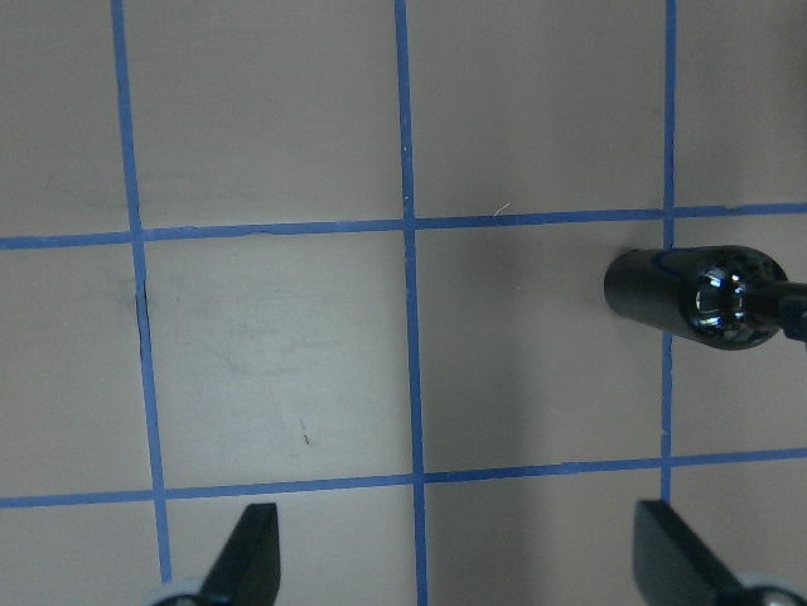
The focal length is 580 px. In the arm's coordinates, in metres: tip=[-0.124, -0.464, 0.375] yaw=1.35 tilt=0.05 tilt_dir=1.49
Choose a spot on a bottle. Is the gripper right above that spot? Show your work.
Bottle: at (724, 297)
Going straight down, the gripper lands at: (400, 327)
Error right in the picture ≈ 0.204 m
Error up in the picture ≈ 0.039 m
Picture right, in the arm's axes = (cos(yaw), sin(yaw)) = (cos(1.35), sin(1.35)) = (0.219, 0.976)
Picture up, in the arm's axes = (-sin(yaw), cos(yaw)) = (-0.976, 0.219)
Move = error right × picture right + error up × picture up = 0.204 × (0.219, 0.976) + 0.039 × (-0.976, 0.219) = (0.007, 0.208) m
New position = tip + move = (-0.124, -0.464) + (0.007, 0.208) = (-0.117, -0.256) m
Length of the move = √(0.007² + 0.208²) = 0.208 m
Lined up (within 0.02 m)? 0.208 ≥ 0.02, so no
